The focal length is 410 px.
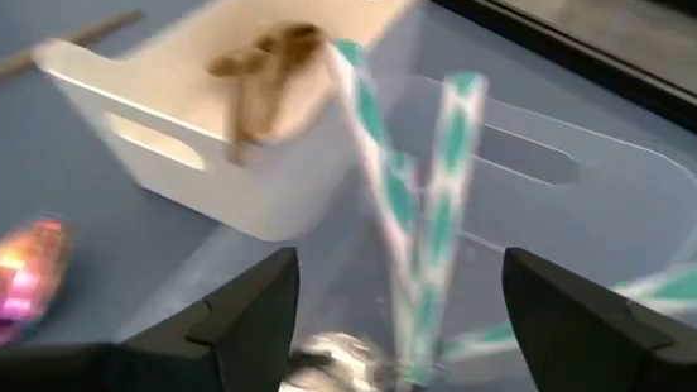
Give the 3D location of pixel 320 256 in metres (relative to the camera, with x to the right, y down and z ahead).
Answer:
(-0.015, 0.032, 0.220)

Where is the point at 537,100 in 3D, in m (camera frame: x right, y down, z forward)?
(0.143, -0.072, 0.305)

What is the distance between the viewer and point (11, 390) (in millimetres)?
35

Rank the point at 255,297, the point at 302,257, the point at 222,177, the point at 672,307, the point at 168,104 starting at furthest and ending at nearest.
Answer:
the point at 168,104, the point at 302,257, the point at 222,177, the point at 672,307, the point at 255,297

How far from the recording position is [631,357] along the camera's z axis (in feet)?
0.20

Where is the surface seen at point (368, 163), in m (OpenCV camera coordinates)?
(0.008, -0.012, 0.157)

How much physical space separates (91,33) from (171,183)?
0.24m

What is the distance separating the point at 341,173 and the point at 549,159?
0.395 ft

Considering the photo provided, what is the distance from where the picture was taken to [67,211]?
0.24 metres

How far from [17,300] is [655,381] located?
0.23 metres

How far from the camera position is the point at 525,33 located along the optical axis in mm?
347

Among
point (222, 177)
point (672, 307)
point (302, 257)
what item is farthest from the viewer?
point (302, 257)

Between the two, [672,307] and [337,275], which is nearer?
[672,307]

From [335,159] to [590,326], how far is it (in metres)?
0.19

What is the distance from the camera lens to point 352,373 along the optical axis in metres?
0.16

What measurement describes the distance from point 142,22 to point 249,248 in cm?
28.8

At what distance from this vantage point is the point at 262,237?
0.23m

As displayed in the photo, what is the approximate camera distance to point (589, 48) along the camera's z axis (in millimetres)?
323

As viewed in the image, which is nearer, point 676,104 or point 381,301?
point 381,301

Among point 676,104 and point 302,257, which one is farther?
point 676,104

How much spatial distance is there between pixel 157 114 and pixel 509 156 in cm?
16.0

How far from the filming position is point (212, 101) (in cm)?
29.8

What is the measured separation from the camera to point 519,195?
0.20m
